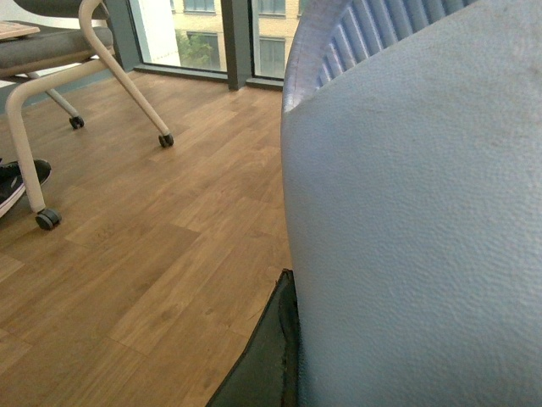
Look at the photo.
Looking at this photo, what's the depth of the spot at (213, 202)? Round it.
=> Around 98 cm.
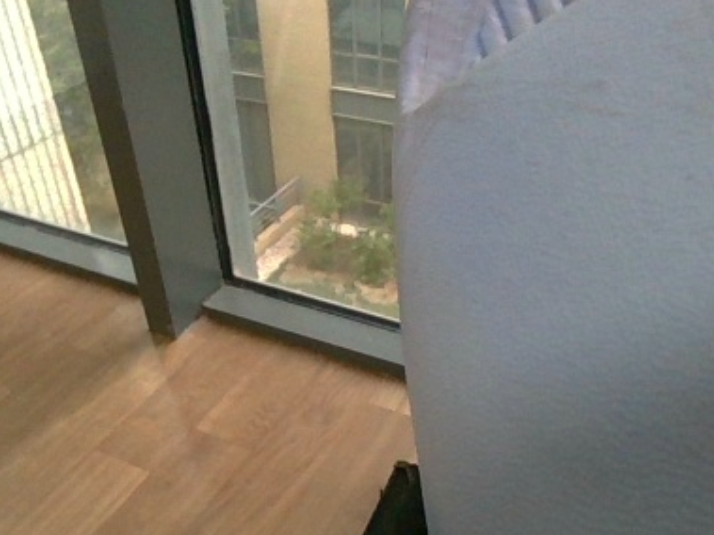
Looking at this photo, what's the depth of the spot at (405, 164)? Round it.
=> Around 8 cm.
